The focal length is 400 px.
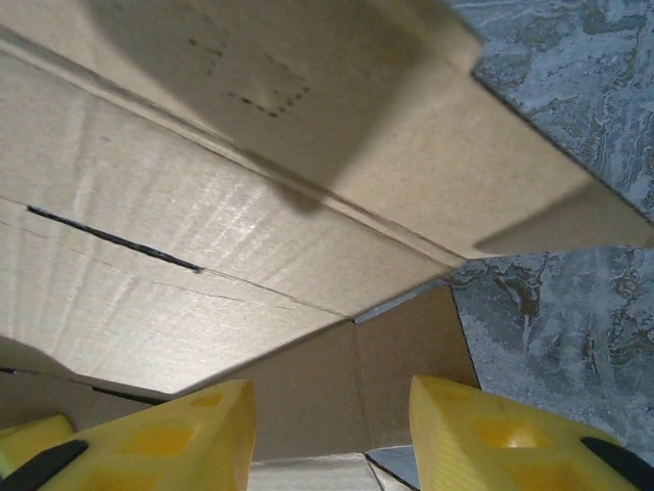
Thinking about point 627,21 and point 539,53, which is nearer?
point 627,21

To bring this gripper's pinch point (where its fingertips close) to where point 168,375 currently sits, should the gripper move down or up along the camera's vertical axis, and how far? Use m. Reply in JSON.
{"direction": "down", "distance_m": 0.028}

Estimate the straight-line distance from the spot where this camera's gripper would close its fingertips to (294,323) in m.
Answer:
0.03

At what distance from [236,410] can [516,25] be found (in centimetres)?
24.5

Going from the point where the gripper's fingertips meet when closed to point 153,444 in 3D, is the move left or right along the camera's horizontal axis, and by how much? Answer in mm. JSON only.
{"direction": "left", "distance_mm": 33}

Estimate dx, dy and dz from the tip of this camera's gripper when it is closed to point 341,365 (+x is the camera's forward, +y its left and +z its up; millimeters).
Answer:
(25, -3, 0)

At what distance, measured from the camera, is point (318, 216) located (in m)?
0.08

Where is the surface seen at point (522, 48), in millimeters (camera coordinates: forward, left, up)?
(221, -109, 110)

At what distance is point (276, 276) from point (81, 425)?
0.21 meters

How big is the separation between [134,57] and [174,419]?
5.9 cm

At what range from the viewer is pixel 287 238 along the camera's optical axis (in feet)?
0.27

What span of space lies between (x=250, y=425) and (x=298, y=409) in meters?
0.04

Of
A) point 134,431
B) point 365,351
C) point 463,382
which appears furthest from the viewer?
point 365,351

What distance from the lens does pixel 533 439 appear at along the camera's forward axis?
2.62 inches

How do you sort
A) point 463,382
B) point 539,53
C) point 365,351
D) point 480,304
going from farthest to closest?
point 480,304 → point 539,53 → point 365,351 → point 463,382

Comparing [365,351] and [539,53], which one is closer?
[365,351]

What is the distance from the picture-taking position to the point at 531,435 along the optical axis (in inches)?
2.65

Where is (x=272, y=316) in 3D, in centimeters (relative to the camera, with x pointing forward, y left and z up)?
(11.8, 1.7, -2.1)

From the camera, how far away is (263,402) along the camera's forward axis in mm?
148

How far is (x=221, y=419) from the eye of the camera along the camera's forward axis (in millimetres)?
71

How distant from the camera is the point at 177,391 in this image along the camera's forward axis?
0.718ft

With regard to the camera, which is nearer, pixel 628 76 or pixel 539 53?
pixel 628 76

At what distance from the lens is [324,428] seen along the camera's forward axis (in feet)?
0.40

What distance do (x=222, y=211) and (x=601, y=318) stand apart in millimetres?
216

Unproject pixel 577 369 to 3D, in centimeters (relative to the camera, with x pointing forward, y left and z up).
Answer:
(21.8, -13.7, -6.8)

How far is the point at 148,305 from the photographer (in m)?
0.12

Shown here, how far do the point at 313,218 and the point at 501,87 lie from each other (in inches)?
8.02
